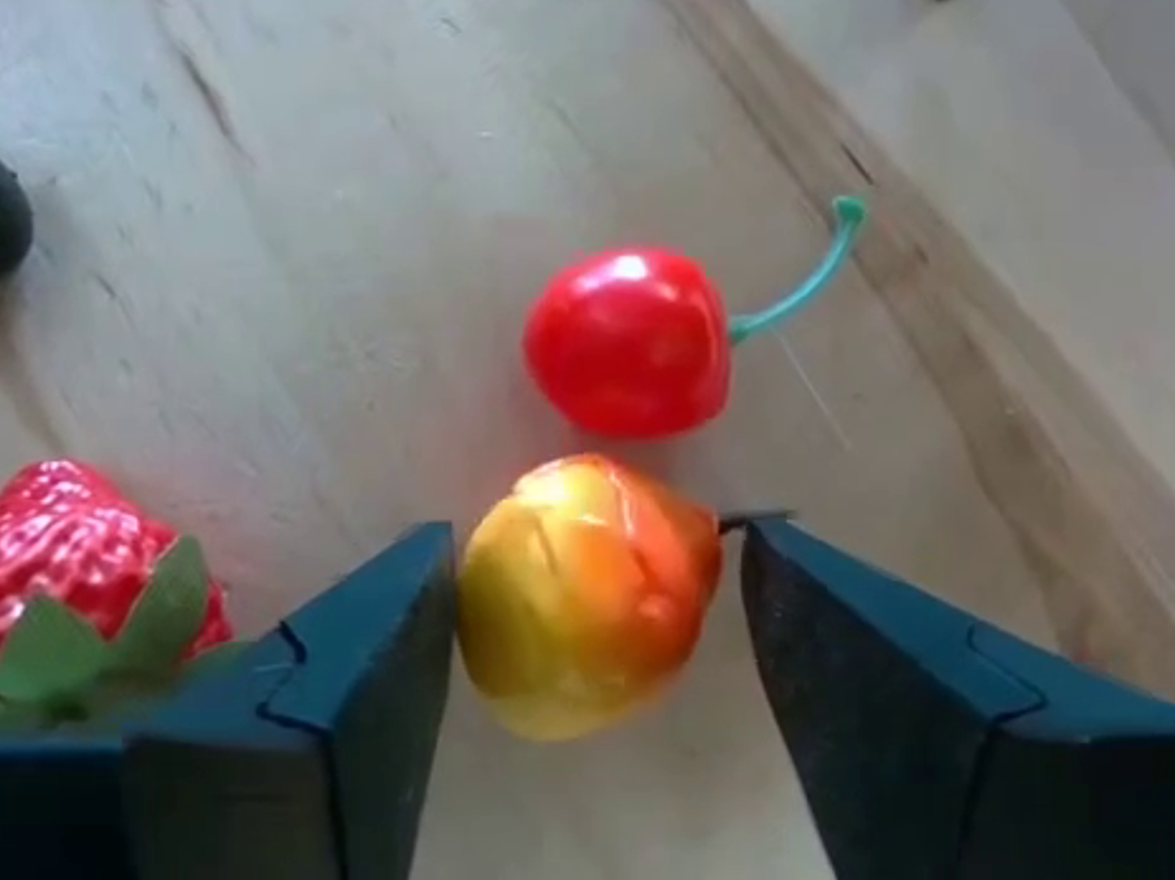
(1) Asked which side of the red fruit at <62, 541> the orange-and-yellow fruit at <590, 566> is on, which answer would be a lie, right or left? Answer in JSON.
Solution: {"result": "left"}
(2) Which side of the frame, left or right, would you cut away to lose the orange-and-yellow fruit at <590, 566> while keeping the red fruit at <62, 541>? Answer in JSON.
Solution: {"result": "right"}
